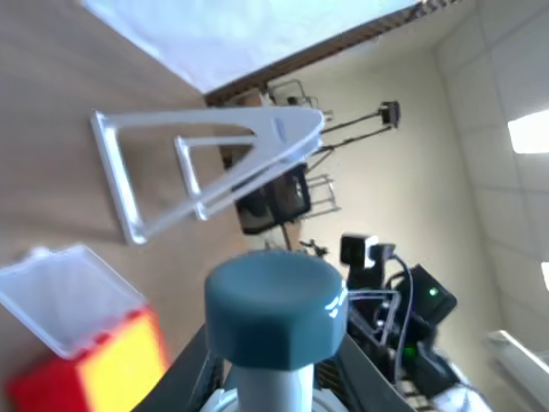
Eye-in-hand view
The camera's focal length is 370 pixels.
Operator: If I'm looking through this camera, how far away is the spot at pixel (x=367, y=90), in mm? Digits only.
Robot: 4194
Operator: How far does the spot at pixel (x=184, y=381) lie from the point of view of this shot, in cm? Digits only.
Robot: 6.6
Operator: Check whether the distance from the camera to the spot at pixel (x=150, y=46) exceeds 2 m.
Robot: No
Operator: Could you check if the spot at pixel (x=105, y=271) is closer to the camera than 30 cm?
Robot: No
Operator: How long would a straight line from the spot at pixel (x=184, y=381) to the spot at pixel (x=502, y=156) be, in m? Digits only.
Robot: 4.245
